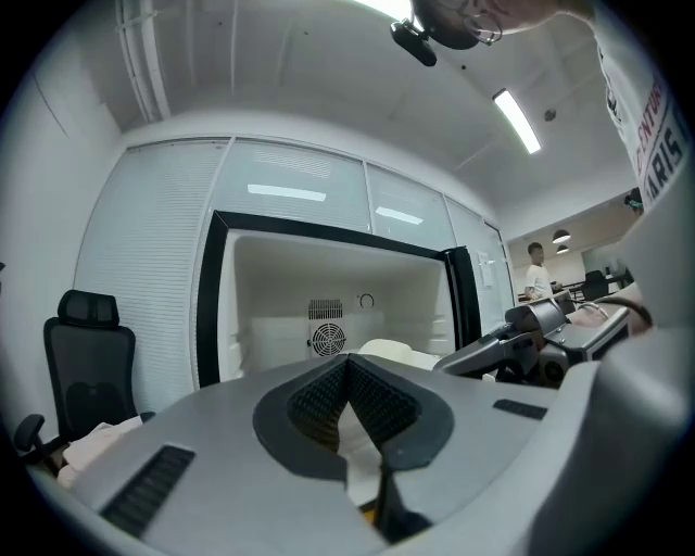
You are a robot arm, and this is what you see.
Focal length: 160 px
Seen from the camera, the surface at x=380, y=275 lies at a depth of 353 millimetres.
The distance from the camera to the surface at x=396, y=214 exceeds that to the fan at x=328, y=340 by 937 millimetres.
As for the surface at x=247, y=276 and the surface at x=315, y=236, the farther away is the surface at x=247, y=276.
